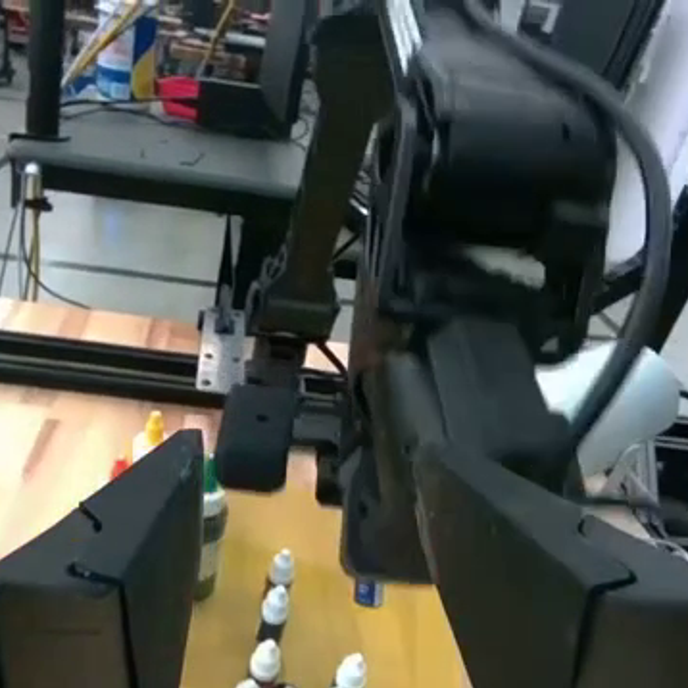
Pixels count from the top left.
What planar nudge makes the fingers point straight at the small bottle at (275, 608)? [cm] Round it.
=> 0 cm to the left / 24 cm down
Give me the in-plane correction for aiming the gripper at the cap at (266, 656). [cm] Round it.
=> 1 cm to the left / 24 cm down
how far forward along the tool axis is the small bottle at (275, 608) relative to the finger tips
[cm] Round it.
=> 23 cm
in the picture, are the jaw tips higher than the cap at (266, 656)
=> yes
